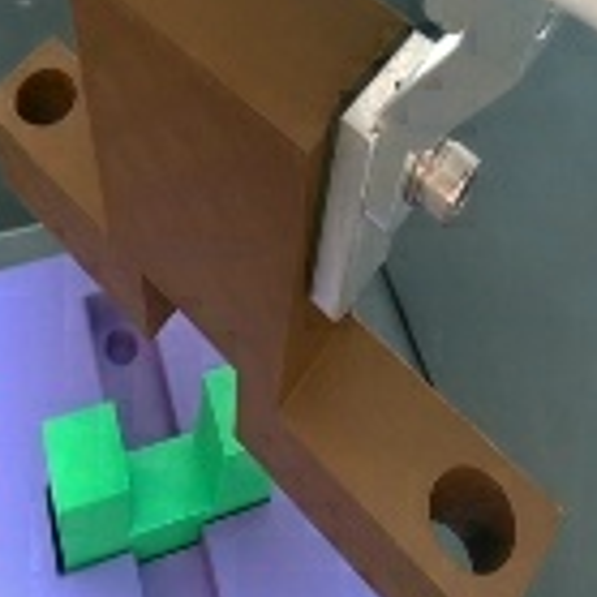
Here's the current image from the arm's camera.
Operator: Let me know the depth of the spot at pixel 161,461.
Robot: Approximately 31.1 cm.
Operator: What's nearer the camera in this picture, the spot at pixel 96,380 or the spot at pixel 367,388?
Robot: The spot at pixel 367,388.
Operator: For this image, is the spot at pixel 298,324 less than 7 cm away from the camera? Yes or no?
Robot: No.
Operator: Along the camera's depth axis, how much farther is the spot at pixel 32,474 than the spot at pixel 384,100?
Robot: Approximately 19.1 cm.
